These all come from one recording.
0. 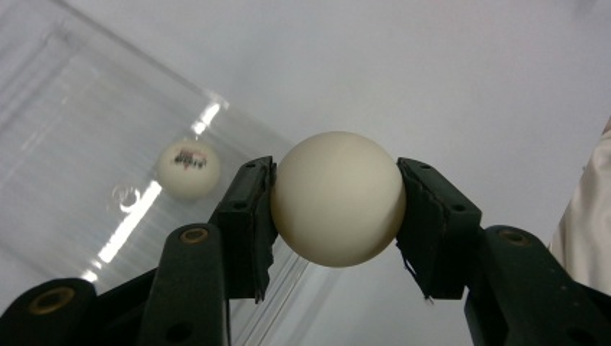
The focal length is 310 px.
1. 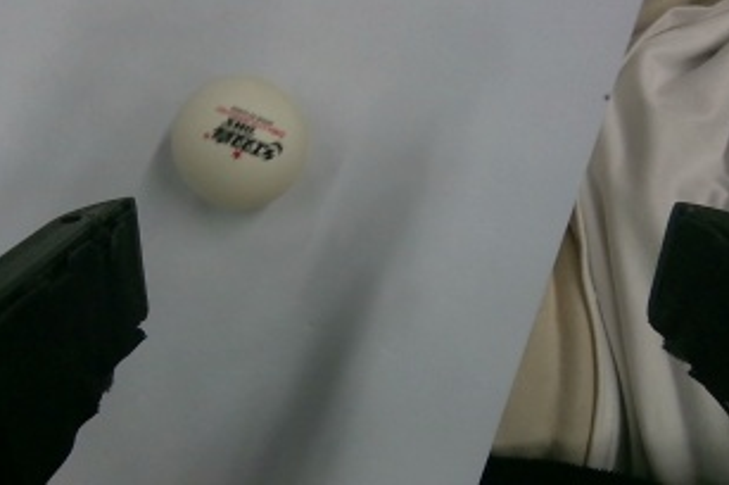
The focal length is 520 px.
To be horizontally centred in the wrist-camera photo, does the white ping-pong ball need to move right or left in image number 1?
Right.
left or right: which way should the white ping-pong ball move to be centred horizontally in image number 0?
Right.
